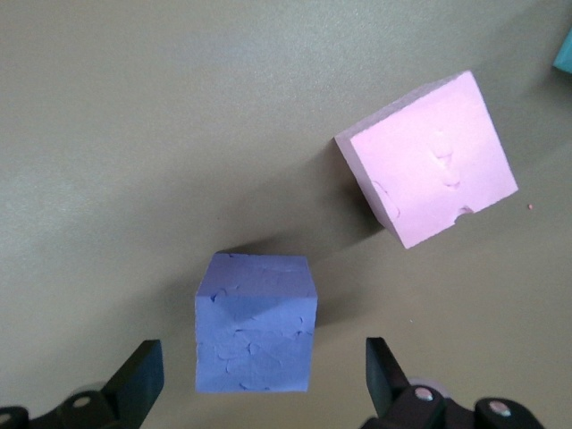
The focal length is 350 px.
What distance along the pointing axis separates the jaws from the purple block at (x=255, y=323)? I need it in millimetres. Something like 12mm.
